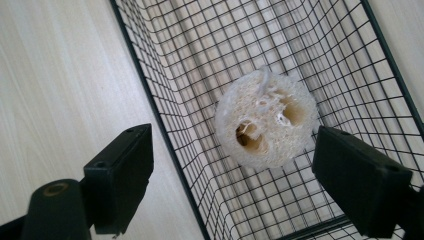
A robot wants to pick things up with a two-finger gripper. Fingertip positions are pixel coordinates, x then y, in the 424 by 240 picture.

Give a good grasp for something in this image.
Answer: [[258, 178], [265, 61]]

